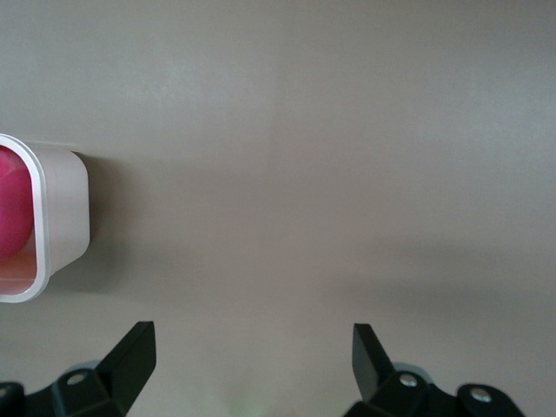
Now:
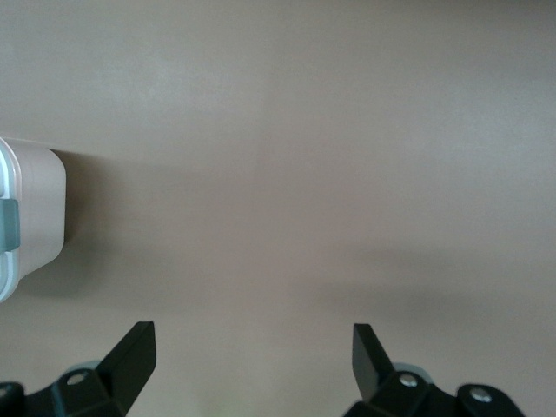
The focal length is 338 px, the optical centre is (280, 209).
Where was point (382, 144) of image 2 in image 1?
[396, 130]
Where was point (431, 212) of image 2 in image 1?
[450, 198]
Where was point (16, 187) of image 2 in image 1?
[40, 190]
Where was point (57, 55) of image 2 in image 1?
[74, 60]
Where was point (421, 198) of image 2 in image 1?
[439, 184]
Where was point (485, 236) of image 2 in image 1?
[508, 221]
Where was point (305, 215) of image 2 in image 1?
[320, 205]
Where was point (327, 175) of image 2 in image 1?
[340, 164]
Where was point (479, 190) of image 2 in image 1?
[501, 173]
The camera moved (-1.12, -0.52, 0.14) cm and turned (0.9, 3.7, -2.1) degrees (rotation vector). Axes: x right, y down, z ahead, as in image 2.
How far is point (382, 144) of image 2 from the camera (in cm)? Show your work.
Match in image 1: (396, 130)
Lens distortion: small
Without the rotation = (396, 130) rotated by (-0.9, -3.7, 2.1) degrees = (374, 141)
Parallax in x = 374 - 382 = -8 px, too small to triangulate
Depth: about 53.3 cm
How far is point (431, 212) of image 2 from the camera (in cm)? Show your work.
Match in image 1: (450, 198)
Lens distortion: small
Without the rotation = (450, 198) rotated by (-0.9, -3.7, 2.1) degrees = (424, 209)
Parallax in x = 424 - 431 = -7 px, too small to triangulate
Depth: about 55.0 cm
